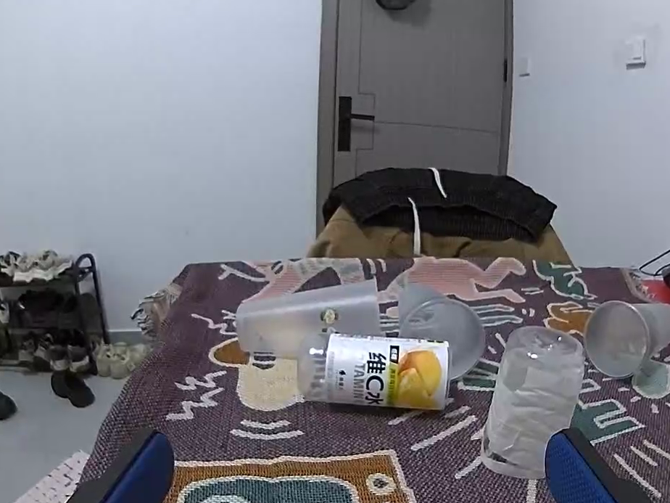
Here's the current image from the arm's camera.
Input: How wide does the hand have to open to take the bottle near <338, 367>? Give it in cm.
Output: Around 5.8 centimeters across.
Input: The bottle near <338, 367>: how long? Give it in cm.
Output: It measures roughly 12.7 centimeters.
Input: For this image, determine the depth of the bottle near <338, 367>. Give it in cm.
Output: Roughly 37.0 centimeters.
